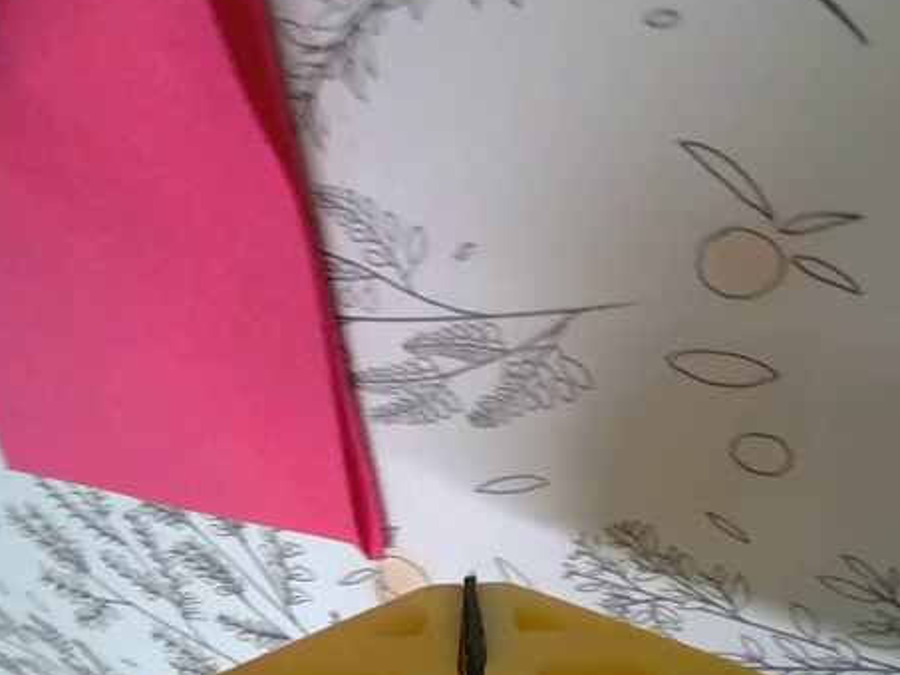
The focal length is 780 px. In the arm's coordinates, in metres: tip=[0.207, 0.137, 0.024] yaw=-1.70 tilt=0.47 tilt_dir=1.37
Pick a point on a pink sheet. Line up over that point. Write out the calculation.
Pink sheet: at (100, 181)
Where the gripper would land: (525, 532)
Offset right in the image: about -0.068 m
Offset up in the image: about 0.044 m
Image right, in the arm's axes = (cos(yaw), sin(yaw)) = (cos(-1.70), sin(-1.70)) = (-0.129, -0.992)
Image up, in the arm's axes = (-sin(yaw), cos(yaw)) = (0.992, -0.129)
Move = offset right * image right + offset up * image up = -0.068 * (-0.129, -0.992) + 0.044 * (0.992, -0.129) = (0.052, 0.062) m
Target = tip + move = (0.207, 0.137) + (0.052, 0.062) = (0.259, 0.199) m
Distance to move = sqrt(0.052^2 + 0.062^2) = 0.081 m
Lined up before moving (within 0.02 m)? 0.081 >= 0.02, so no
